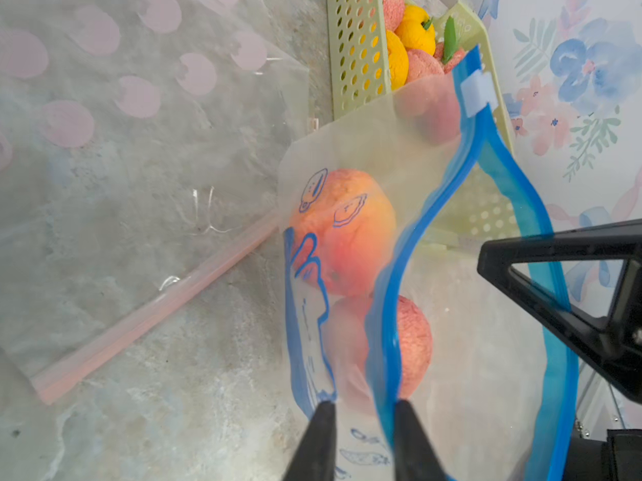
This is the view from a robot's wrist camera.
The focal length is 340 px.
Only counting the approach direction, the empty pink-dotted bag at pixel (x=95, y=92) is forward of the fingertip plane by 0.14 m.
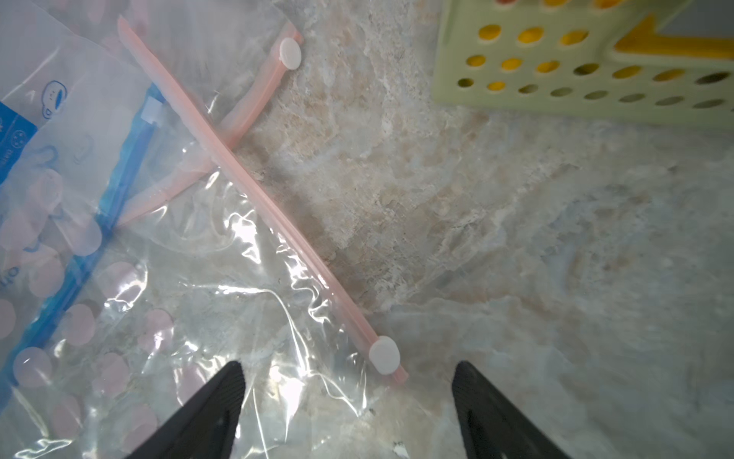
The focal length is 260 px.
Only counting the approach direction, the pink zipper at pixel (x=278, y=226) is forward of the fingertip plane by 0.07 m.
